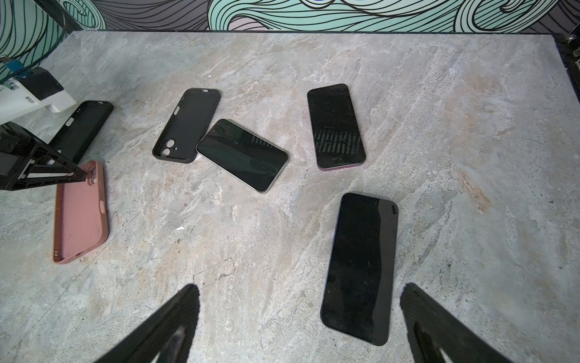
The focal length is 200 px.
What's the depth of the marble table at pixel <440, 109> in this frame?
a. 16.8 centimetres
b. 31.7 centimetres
b.
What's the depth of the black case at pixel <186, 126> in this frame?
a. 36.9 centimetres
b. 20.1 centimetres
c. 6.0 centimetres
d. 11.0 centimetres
a.
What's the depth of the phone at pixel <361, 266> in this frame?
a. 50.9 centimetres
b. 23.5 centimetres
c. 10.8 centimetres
b.
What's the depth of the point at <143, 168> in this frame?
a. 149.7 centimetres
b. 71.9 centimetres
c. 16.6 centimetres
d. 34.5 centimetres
d.
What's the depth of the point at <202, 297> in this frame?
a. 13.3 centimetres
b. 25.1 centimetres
b.
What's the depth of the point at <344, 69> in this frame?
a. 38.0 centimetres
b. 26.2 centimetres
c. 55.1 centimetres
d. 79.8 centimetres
a.
